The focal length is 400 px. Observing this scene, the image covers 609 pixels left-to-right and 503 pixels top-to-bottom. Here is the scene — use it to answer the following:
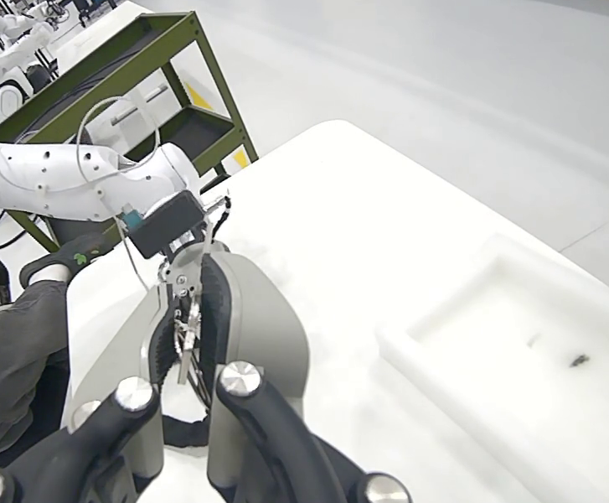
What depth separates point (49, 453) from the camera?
0.207ft

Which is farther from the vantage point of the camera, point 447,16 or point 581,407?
point 447,16

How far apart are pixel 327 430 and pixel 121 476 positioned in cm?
36.3

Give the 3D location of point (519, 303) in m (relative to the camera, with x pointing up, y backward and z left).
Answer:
(-0.050, -0.426, -0.200)

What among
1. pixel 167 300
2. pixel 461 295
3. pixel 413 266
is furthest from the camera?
pixel 413 266

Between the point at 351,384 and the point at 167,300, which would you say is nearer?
the point at 167,300

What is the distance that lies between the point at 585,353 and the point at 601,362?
13 millimetres

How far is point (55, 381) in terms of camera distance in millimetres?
685

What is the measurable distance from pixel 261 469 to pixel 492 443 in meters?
0.326

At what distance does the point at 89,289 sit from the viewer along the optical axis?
655 mm

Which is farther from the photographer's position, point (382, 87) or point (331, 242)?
point (382, 87)

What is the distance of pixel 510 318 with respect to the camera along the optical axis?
1.381 ft

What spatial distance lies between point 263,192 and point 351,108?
4.228 feet

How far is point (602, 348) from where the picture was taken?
37.9 centimetres

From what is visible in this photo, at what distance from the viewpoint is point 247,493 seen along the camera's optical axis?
3.21 inches

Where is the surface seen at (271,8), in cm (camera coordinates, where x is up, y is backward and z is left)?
(176.0, -299.1, 24.3)

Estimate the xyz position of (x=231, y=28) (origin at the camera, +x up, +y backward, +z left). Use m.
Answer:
(1.685, -3.048, 0.550)

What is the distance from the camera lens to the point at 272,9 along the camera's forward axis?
9.768 feet

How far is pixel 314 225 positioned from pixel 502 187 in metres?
0.924

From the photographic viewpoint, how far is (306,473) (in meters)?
0.069

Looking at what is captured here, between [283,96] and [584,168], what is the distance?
1317 mm

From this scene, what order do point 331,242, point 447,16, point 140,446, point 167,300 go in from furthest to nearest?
1. point 447,16
2. point 331,242
3. point 167,300
4. point 140,446

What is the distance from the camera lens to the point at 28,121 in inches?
39.32
